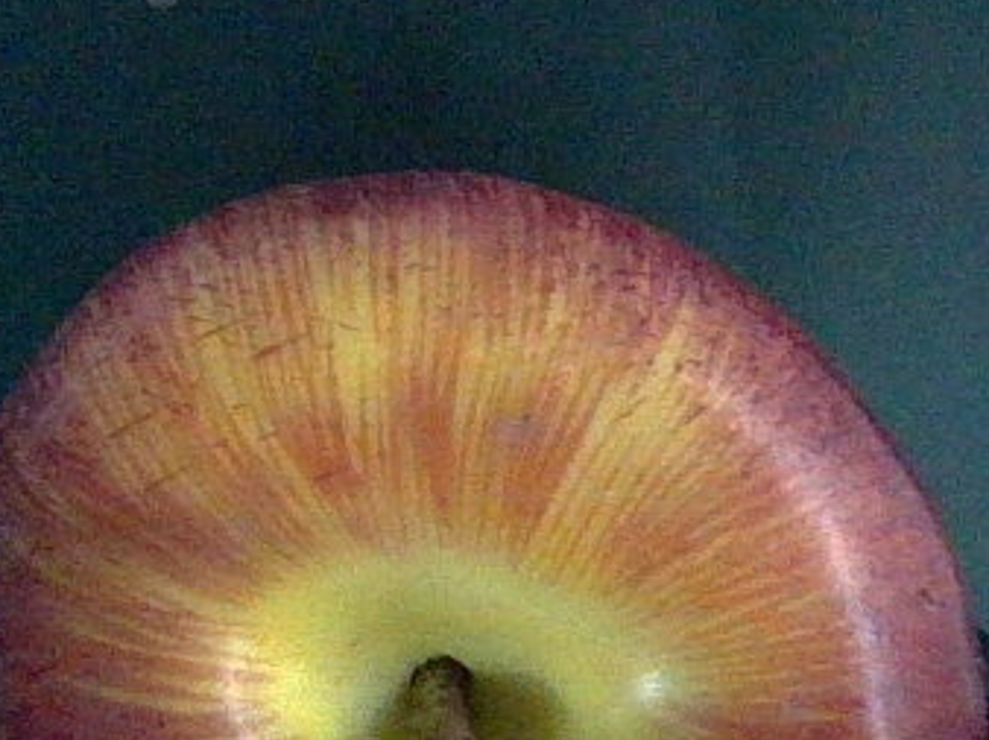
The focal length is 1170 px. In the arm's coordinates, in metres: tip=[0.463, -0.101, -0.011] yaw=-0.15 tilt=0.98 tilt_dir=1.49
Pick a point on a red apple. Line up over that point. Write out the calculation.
Red apple: pixel (440, 644)
Spot straight below the gripper: (425, 629)
Gap right in the picture: about 0.001 m
Gap up in the picture: about -0.008 m
Picture right, in the arm's axes = (cos(yaw), sin(yaw)) = (cos(-0.15), sin(-0.15)) = (0.989, -0.149)
Picture up, in the arm's axes = (-sin(yaw), cos(yaw)) = (0.149, 0.989)
Move = gap right * picture right + gap up * picture up = 0.001 * (0.989, -0.149) + (-0.008) * (0.149, 0.989) = (0.000, -0.008) m
Target = tip + move = (0.463, -0.101) + (0.000, -0.008) = (0.463, -0.109) m
Length of the move = sqrt(0.000^2 + (-0.008)^2) = 0.008 m
Lined up to begin with (within 0.02 m)? 0.008 < 0.02, so yes
